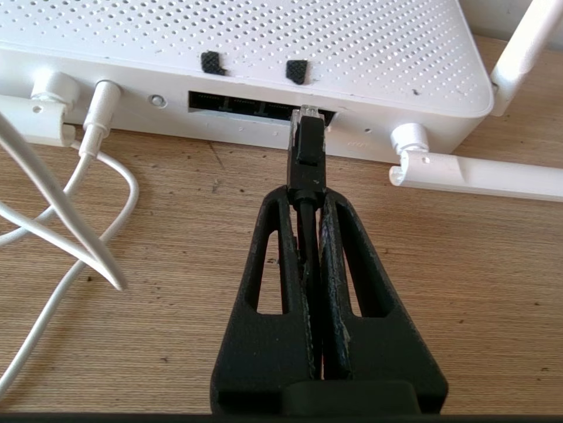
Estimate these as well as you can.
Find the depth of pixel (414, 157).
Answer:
Roughly 14.1 cm.
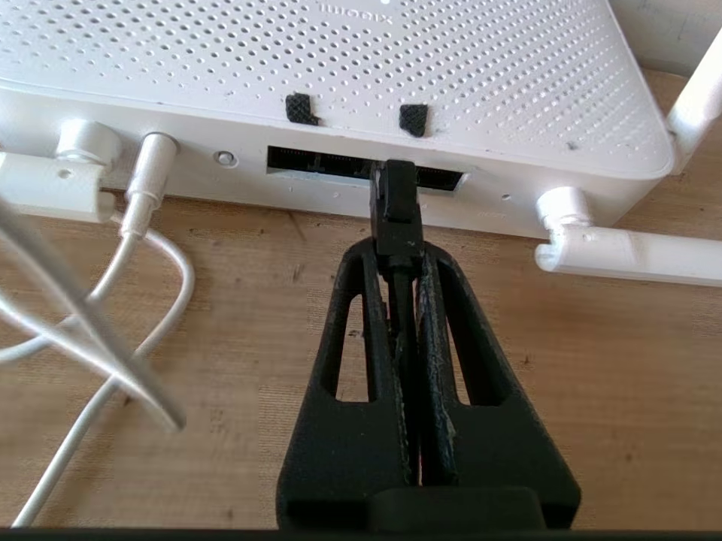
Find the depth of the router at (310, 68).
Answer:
Roughly 13.4 cm.
